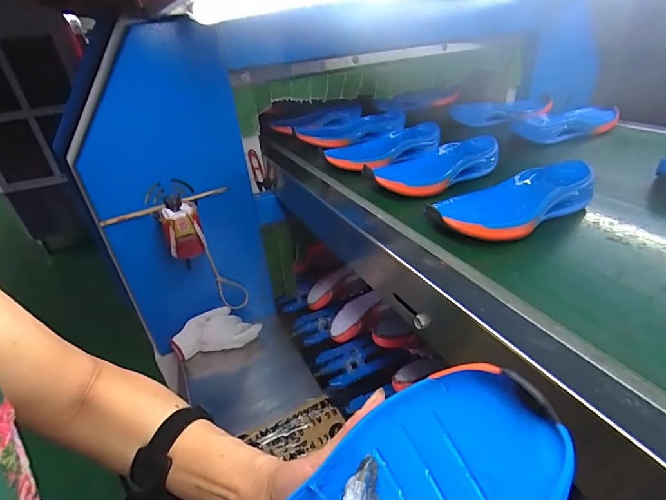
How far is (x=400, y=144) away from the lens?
0.685 metres

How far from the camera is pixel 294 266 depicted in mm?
1013

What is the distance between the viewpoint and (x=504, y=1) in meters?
0.853

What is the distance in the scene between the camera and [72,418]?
1.054 ft

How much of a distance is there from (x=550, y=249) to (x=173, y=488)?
430mm

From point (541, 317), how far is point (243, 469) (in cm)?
27.1

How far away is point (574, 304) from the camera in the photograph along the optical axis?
0.335 m

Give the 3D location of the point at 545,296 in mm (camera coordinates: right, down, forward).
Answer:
(195, 42, 344)

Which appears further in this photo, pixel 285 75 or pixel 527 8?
pixel 527 8

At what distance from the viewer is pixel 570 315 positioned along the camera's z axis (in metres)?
0.325

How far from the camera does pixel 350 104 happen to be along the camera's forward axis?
0.922 metres

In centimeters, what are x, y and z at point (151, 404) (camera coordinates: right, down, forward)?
(-16.0, 13.7, 32.9)

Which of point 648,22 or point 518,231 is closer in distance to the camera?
point 518,231

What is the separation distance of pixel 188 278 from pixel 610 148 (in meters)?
0.834

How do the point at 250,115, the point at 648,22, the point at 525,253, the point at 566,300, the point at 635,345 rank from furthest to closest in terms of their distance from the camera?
the point at 648,22
the point at 250,115
the point at 525,253
the point at 566,300
the point at 635,345

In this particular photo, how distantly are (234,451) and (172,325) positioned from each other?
1.812 feet

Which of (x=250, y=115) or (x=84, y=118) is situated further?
(x=250, y=115)

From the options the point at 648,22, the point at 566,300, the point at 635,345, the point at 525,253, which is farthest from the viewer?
the point at 648,22

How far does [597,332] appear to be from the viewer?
1.009 ft

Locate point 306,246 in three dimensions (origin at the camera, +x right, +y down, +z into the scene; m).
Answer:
(-0.082, -0.011, 1.179)

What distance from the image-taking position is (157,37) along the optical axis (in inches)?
23.53

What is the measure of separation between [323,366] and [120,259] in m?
0.459

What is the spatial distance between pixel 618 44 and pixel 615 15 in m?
0.132
